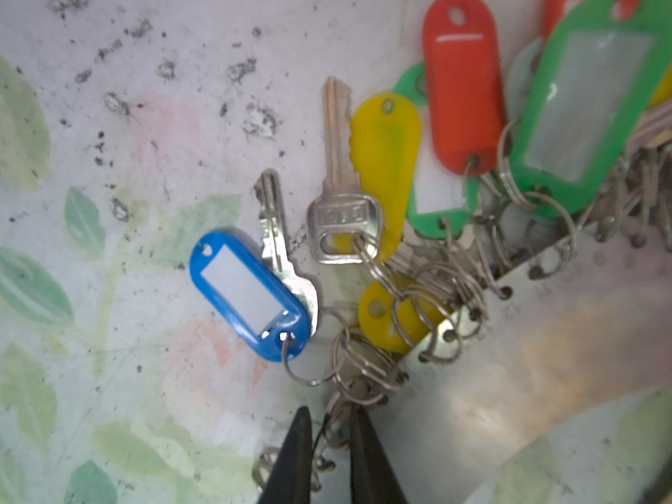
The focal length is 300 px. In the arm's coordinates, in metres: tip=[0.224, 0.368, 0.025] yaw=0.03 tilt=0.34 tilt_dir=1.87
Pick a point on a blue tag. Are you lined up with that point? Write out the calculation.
Blue tag: at (250, 294)
Going straight down, the gripper lands at: (329, 396)
Gap right in the picture ≈ -0.026 m
Gap up in the picture ≈ 0.036 m
Picture right, in the arm's axes = (cos(yaw), sin(yaw)) = (cos(0.03), sin(0.03)) = (1.000, 0.030)
Picture up, in the arm's axes = (-sin(yaw), cos(yaw)) = (-0.030, 1.000)
Move = gap right · picture right + gap up · picture up = -0.026 · (1.000, 0.030) + 0.036 · (-0.030, 1.000) = (-0.027, 0.035) m
Goal = tip + move = (0.224, 0.368) + (-0.027, 0.035) = (0.197, 0.403) m
Distance to move = √((-0.027)² + 0.035²) = 0.044 m
Lined up (within 0.02 m)? 0.044 ≥ 0.02, so no
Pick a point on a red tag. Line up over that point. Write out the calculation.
Red tag: at (463, 81)
Going straight down, the gripper lands at: (329, 396)
Gap right in the picture ≈ 0.039 m
Gap up in the picture ≈ 0.096 m
Picture right, in the arm's axes = (cos(yaw), sin(yaw)) = (cos(0.03), sin(0.03)) = (1.000, 0.030)
Picture up, in the arm's axes = (-sin(yaw), cos(yaw)) = (-0.030, 1.000)
Move = gap right · picture right + gap up · picture up = 0.039 · (1.000, 0.030) + 0.096 · (-0.030, 1.000) = (0.036, 0.097) m
Goal = tip + move = (0.224, 0.368) + (0.036, 0.097) = (0.260, 0.465) m
Distance to move = √(0.036² + 0.097²) = 0.103 m
Lined up before moving (within 0.02 m)? 0.103 ≥ 0.02, so no
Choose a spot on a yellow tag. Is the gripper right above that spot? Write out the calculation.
Yellow tag: at (386, 162)
Going straight down, the gripper lands at: (329, 396)
Gap right in the picture ≈ 0.017 m
Gap up in the picture ≈ 0.076 m
Picture right, in the arm's axes = (cos(yaw), sin(yaw)) = (cos(0.03), sin(0.03)) = (1.000, 0.030)
Picture up, in the arm's axes = (-sin(yaw), cos(yaw)) = (-0.030, 1.000)
Move = gap right · picture right + gap up · picture up = 0.017 · (1.000, 0.030) + 0.076 · (-0.030, 1.000) = (0.015, 0.077) m
Goal = tip + move = (0.224, 0.368) + (0.015, 0.077) = (0.239, 0.445) m
Distance to move = √(0.015² + 0.077²) = 0.078 m
Lined up (within 0.02 m)? 0.078 ≥ 0.02, so no
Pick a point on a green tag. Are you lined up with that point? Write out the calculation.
Green tag: at (592, 100)
Going straight down, the gripper lands at: (329, 396)
Gap right in the picture ≈ 0.068 m
Gap up in the picture ≈ 0.088 m
Picture right, in the arm's axes = (cos(yaw), sin(yaw)) = (cos(0.03), sin(0.03)) = (1.000, 0.030)
Picture up, in the arm's axes = (-sin(yaw), cos(yaw)) = (-0.030, 1.000)
Move = gap right · picture right + gap up · picture up = 0.068 · (1.000, 0.030) + 0.088 · (-0.030, 1.000) = (0.065, 0.090) m
Goal = tip + move = (0.224, 0.368) + (0.065, 0.090) = (0.289, 0.458) m
Distance to move = √(0.065² + 0.090²) = 0.111 m
Lined up (within 0.02 m)? 0.111 ≥ 0.02, so no
